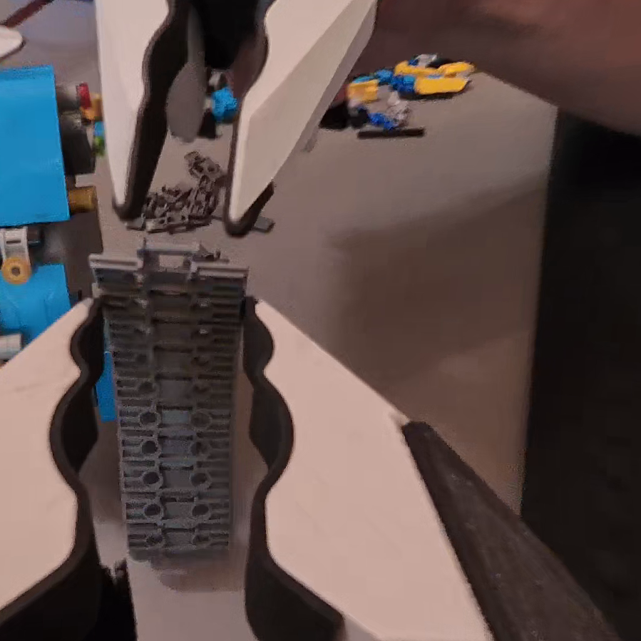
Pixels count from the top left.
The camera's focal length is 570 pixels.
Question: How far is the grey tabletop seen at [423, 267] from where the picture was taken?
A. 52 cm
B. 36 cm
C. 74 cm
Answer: B

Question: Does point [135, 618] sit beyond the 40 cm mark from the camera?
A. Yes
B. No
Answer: B

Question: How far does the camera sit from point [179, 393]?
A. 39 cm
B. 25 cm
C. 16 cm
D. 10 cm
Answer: C

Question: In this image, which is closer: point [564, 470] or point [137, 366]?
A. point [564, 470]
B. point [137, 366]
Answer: B

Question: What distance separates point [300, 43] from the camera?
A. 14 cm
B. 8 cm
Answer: A

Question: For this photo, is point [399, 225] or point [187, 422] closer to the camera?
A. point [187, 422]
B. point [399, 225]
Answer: A

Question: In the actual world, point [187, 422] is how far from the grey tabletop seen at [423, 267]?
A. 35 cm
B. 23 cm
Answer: B

